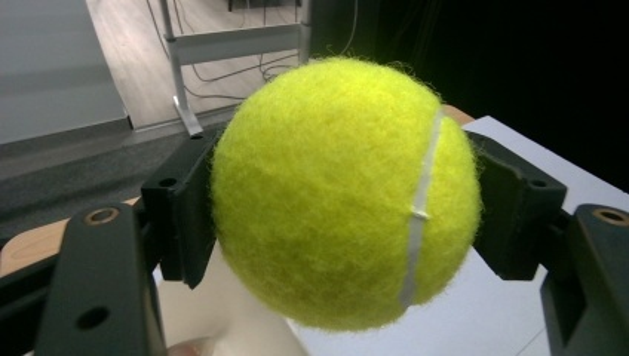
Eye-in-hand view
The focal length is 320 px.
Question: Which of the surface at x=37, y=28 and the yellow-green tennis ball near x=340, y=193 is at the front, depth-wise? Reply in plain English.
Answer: Between the surface at x=37, y=28 and the yellow-green tennis ball near x=340, y=193, the lens is nearest to the yellow-green tennis ball near x=340, y=193.

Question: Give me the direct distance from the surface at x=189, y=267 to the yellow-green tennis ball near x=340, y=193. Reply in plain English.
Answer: The segment joining the surface at x=189, y=267 and the yellow-green tennis ball near x=340, y=193 has a length of 5.0 centimeters.

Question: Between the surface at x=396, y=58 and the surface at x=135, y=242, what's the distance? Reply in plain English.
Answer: Going straight from the surface at x=396, y=58 to the surface at x=135, y=242 covers 181.5 centimeters.

